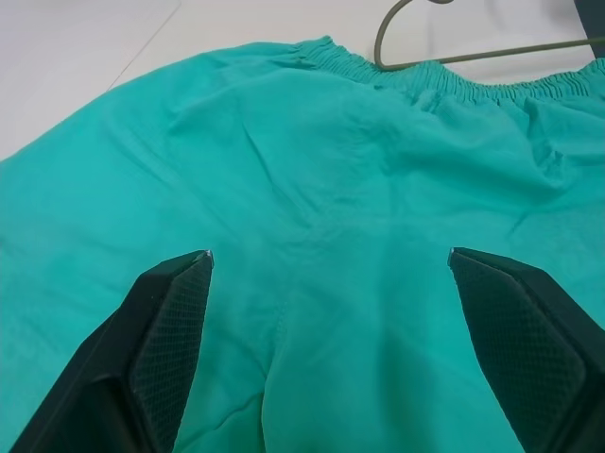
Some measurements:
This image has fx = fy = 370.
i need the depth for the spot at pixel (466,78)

27.0 cm.

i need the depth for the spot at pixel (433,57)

28.6 cm.

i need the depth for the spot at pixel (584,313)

6.5 cm.

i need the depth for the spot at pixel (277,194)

20.1 cm.

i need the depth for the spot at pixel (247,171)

21.0 cm.

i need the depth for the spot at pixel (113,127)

23.2 cm.

